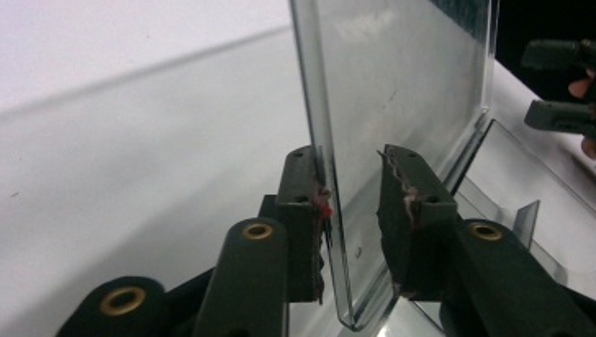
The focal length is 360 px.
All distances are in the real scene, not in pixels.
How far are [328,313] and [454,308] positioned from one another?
8.8cm

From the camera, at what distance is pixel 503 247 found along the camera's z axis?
6.5 centimetres

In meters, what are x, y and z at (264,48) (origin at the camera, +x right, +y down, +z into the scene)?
(-0.022, -0.079, 0.235)

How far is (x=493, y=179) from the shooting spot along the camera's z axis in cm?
26.4

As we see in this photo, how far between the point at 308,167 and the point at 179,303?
4.7cm

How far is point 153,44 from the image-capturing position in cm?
19.6

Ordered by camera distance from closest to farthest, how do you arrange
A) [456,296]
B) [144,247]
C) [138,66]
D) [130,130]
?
[456,296]
[144,247]
[130,130]
[138,66]

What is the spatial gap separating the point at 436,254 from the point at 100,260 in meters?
0.11

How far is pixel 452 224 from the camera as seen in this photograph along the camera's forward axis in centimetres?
7.4

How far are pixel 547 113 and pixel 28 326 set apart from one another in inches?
12.39

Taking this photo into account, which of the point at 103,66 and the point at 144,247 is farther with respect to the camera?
the point at 103,66

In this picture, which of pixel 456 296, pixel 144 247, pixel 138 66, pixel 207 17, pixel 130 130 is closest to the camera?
pixel 456 296

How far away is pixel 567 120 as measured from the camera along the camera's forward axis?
24.9 cm

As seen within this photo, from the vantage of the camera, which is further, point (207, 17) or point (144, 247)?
point (207, 17)

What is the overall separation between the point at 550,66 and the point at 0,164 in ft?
1.28

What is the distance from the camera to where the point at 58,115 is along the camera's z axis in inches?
6.00

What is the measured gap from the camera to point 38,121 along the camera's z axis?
14.8cm

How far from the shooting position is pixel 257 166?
0.18 m

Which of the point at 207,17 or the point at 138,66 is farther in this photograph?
the point at 207,17

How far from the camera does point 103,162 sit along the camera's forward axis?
0.15 meters

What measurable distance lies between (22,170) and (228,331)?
0.414 feet

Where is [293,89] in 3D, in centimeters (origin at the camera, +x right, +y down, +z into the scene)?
(-0.2, -5.0, 22.4)

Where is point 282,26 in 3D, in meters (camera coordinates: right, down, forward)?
(-0.011, -0.103, 0.257)
